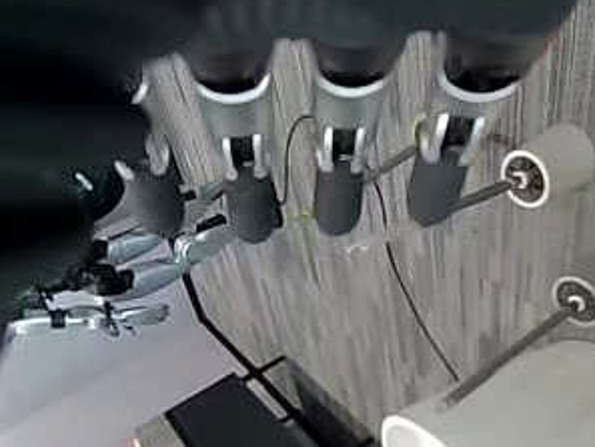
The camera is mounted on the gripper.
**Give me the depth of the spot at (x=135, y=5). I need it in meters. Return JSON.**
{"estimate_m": 0.065}

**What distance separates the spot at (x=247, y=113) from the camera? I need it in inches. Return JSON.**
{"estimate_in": 6.1}

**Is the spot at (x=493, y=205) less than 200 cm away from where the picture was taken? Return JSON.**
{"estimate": true}

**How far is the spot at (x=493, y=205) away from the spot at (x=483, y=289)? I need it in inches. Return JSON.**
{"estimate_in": 7.3}

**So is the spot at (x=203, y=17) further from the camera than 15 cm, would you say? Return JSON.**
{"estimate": false}

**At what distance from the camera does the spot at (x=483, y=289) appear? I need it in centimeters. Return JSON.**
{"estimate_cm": 119.7}

